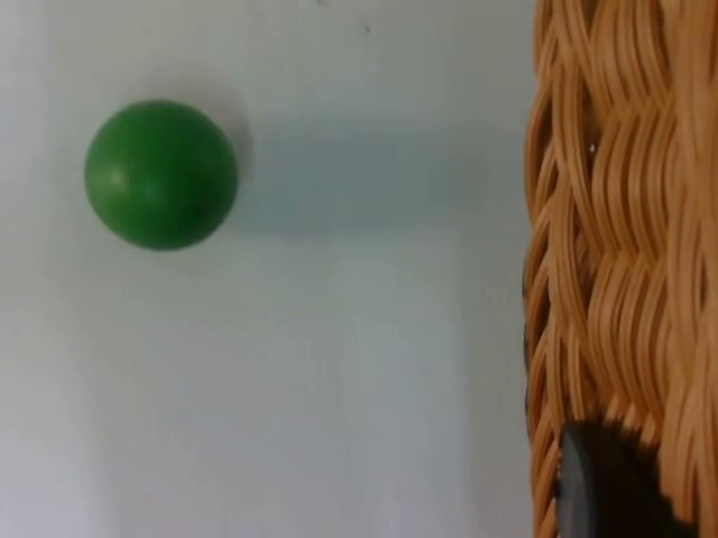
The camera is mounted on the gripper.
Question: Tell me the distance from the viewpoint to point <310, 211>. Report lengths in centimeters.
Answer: 25.3 centimeters

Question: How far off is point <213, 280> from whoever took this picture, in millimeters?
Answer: 240 millimeters

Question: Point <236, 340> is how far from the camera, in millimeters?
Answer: 244 millimeters

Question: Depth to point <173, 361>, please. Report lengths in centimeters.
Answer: 23.6 centimeters

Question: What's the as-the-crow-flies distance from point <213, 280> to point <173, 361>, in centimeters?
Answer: 3.1 centimeters

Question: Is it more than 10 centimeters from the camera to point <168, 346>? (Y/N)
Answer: Y

